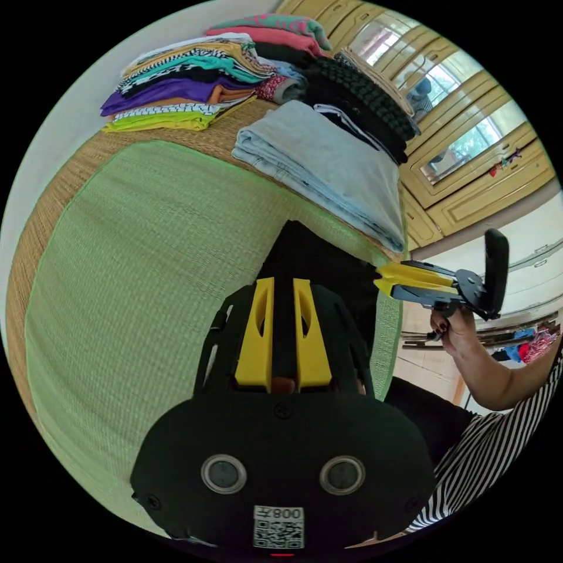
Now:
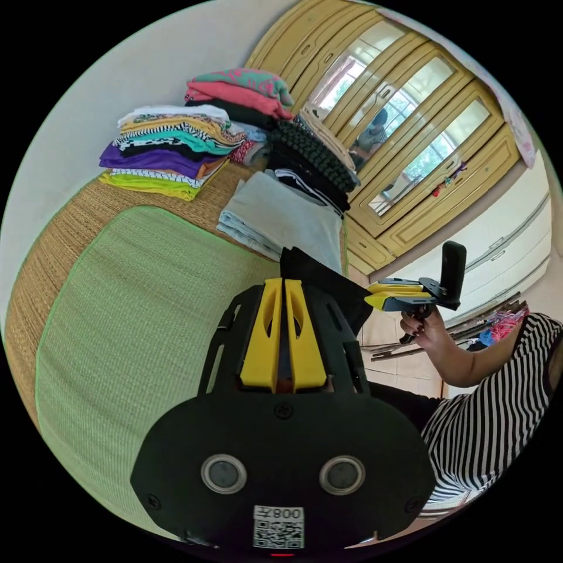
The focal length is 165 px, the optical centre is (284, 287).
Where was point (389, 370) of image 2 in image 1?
[417, 362]
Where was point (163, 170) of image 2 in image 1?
[169, 102]
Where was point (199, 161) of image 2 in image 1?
[212, 82]
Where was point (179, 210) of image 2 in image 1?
[186, 140]
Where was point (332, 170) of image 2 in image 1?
[387, 111]
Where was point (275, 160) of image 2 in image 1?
[313, 97]
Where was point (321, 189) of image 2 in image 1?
[372, 132]
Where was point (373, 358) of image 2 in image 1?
[404, 345]
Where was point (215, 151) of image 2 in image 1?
[234, 71]
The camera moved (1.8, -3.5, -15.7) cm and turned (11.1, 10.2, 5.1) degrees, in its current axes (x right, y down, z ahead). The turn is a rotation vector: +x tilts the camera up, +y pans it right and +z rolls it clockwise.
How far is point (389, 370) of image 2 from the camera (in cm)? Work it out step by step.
In image 1: (417, 362)
Lens distortion: too large to triangulate
Estimated depth: about 149.0 cm
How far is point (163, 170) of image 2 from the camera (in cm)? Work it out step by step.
In image 1: (169, 102)
Lens distortion: too large to triangulate
Estimated depth: about 36.3 cm
